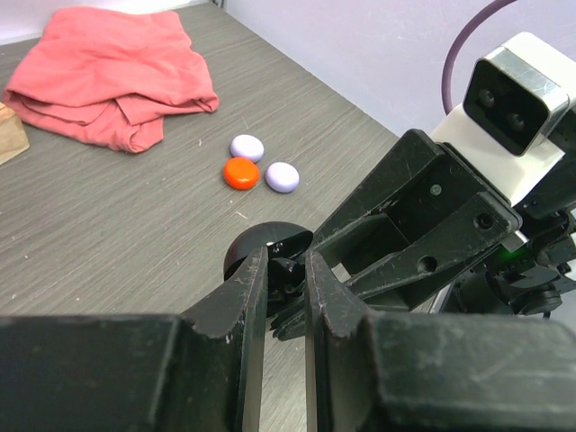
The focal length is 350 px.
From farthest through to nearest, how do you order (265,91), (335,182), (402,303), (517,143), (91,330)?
(265,91) → (335,182) → (402,303) → (517,143) → (91,330)

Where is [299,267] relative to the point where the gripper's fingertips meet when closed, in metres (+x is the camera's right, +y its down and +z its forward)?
(0.007, 0.006, 0.013)

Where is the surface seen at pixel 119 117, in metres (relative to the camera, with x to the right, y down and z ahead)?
(-0.230, -0.136, 0.478)

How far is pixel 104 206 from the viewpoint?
1.340 feet

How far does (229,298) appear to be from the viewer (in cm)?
9.2

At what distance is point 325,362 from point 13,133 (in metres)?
0.475

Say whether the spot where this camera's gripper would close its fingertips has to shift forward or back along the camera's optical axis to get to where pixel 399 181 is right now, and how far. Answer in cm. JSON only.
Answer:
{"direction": "forward", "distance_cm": 3.6}

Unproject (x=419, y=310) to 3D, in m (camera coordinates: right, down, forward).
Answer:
(0.171, 0.121, 0.456)

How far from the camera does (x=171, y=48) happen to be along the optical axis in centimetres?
57.5

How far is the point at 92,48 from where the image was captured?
51.2 centimetres

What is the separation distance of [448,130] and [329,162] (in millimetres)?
382

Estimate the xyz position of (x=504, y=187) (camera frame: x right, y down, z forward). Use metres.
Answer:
(0.111, -0.015, 0.179)

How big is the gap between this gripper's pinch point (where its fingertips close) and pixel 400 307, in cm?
8.9

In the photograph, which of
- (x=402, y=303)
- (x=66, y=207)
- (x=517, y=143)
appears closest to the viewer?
(x=517, y=143)

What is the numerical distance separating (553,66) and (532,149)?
0.129 feet

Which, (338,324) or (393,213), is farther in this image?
(393,213)

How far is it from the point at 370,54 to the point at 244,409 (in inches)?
27.93

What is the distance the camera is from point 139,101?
495 millimetres

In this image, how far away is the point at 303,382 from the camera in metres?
0.361

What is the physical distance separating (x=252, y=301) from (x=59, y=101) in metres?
0.499

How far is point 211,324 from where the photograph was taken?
0.241ft

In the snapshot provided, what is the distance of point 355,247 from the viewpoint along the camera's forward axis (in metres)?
0.219

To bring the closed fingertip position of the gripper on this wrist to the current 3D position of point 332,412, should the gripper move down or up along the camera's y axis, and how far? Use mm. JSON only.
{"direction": "down", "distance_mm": 18}

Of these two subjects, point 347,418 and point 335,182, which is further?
point 335,182

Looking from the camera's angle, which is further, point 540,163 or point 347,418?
point 540,163

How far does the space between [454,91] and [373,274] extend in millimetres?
563

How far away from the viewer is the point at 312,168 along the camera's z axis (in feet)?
1.817
